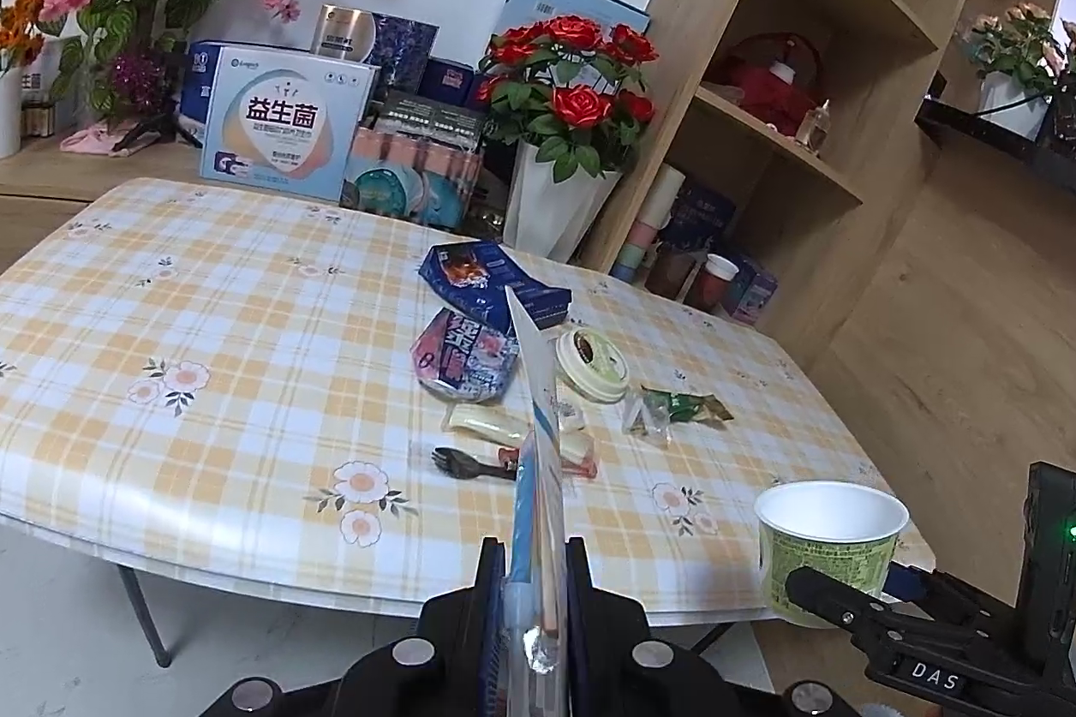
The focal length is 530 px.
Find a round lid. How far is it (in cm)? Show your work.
Location: (592, 362)
Opposite edges: (562, 334), (623, 394)
Size in the image = √((623 - 562)² + (394 - 334)²) = 86 px
Real size ≈ 8.7 cm
Depth = focal length · real size / size in the image = 530 · 8.7 / 86 = 53.6 cm
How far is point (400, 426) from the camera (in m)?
0.407
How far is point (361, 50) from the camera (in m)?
0.719
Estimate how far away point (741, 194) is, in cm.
110.2
